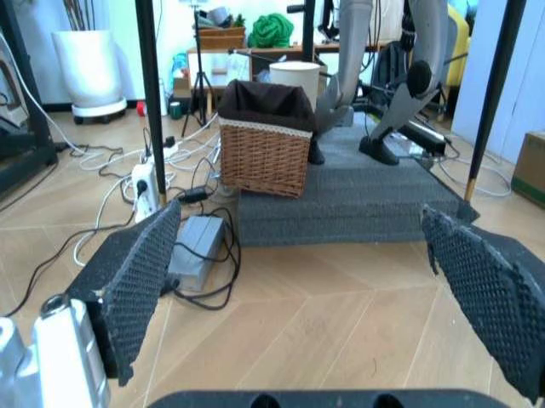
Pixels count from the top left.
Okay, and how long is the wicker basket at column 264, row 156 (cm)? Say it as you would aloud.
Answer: Twenty-eight centimetres.
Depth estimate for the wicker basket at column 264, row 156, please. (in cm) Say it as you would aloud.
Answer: Ninety centimetres.
